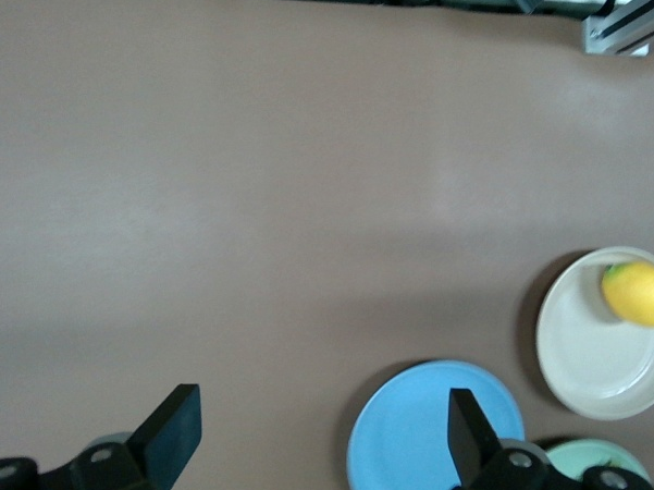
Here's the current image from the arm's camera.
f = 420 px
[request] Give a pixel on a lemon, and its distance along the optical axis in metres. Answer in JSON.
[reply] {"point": [641, 293], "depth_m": 0.44}
